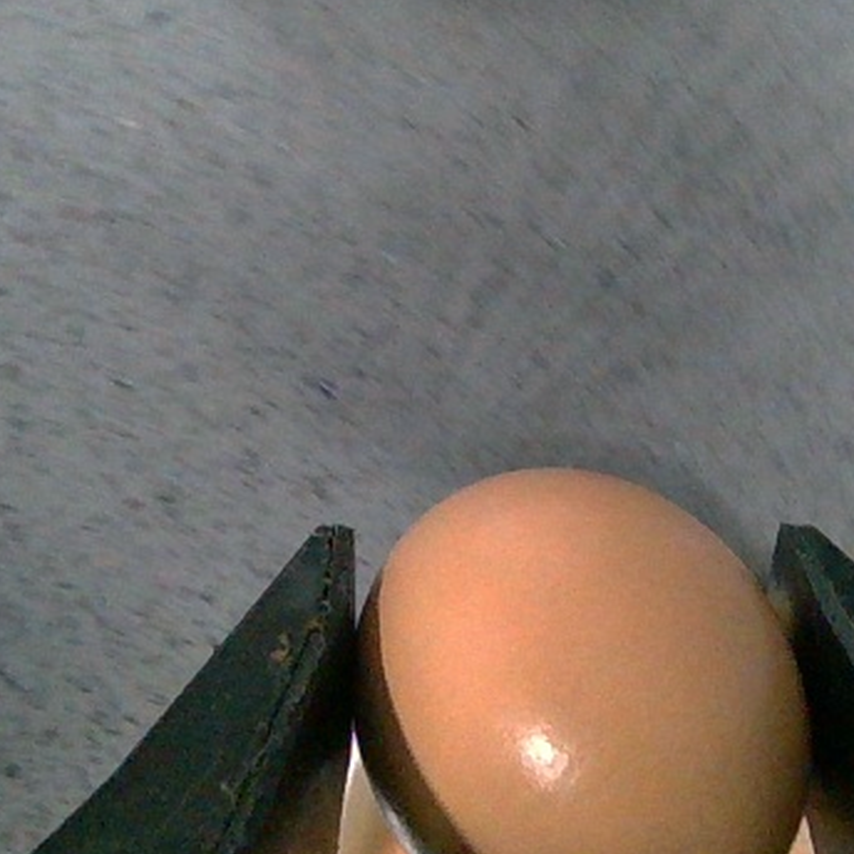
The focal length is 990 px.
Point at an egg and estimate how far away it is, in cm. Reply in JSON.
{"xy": [587, 686], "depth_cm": 7.8}
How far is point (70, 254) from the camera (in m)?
0.254
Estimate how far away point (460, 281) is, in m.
0.265
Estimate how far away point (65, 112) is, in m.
0.265
